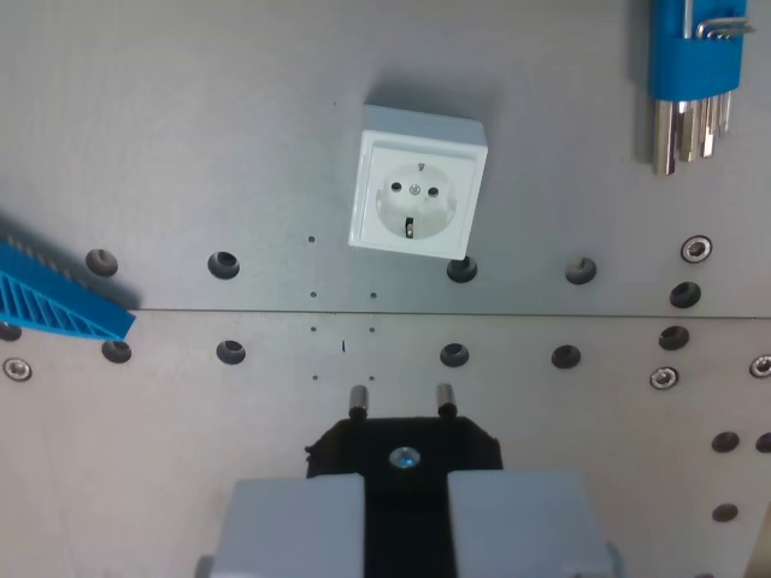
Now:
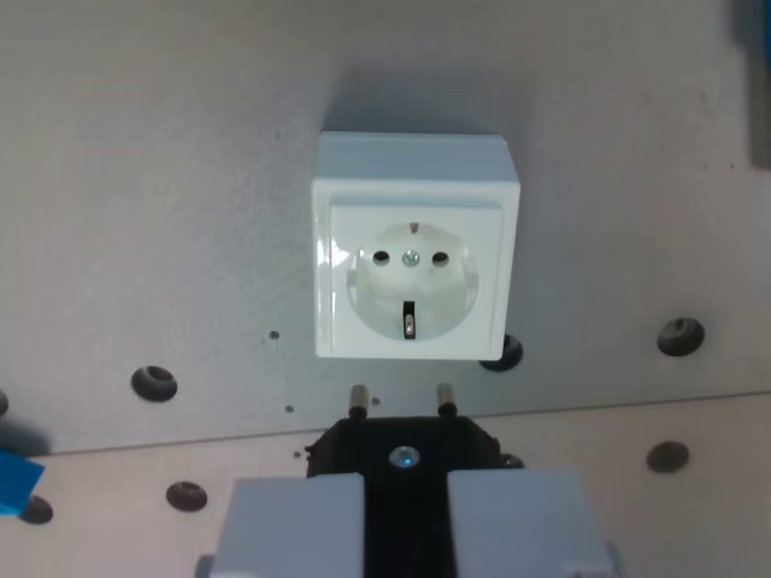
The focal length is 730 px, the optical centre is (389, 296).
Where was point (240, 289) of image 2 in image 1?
[294, 204]
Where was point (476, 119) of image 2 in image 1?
[464, 108]
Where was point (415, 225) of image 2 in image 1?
[422, 165]
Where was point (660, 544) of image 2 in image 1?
[556, 424]
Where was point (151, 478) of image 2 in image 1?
[208, 335]
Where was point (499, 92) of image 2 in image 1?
[481, 92]
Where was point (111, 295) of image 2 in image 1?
[206, 198]
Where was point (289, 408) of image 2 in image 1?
[313, 294]
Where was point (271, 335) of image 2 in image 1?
[309, 239]
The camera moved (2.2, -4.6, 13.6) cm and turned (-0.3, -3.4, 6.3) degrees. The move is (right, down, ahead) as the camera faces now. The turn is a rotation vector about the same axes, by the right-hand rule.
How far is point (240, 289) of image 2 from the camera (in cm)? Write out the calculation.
In image 1: (294, 204)
Lens distortion: small
Corrected for the turn = (294, 204) rotated by (0.3, 3.4, -6.3) degrees = (328, 209)
Shift in x = 328 - 240 = 88 px
Pixels from centre = 328 - 389 = -61 px
Depth = (focal length · move right - pixels from centre · move ahead) / shift = (730 · 2.2 - (-61) · 13.6) / 88 = (1606 - (-829.6)) / 88 = 2435.6 / 88 = 27.7 cm
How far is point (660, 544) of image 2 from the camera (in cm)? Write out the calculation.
In image 1: (556, 424)
Lens distortion: small
Corrected for the turn = (556, 424) rotated by (0.3, 3.4, -6.3) degrees = (615, 400)
Shift in y = 400 - 544 = -144 px
Pixels from centre = 400 - 296 = 104 px
Depth = (focal length · move down - pixels from centre · move ahead) / shift = (730 · (-4.6) - 104 · 13.6) / (-144) = (-3358 - 1414.4) / (-144) = -4772.4 / (-144) = 33.1 cm
